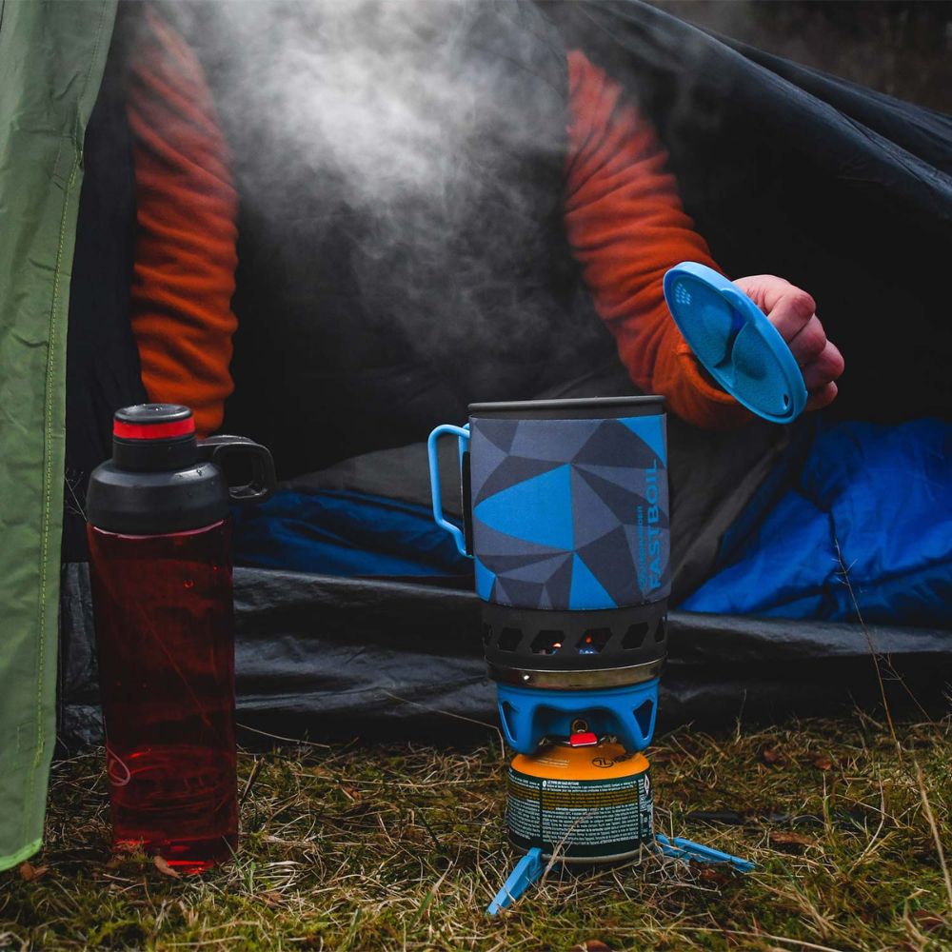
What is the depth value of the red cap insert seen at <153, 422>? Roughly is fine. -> 979 mm.
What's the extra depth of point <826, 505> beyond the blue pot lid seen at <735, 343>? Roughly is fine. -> 327 mm.
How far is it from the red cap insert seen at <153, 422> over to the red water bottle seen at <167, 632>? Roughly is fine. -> 135 mm.
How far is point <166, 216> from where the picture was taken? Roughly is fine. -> 1257 mm.
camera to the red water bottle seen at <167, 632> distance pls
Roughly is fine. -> 1021 mm.
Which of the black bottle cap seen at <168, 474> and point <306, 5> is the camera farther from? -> Point <306, 5>.
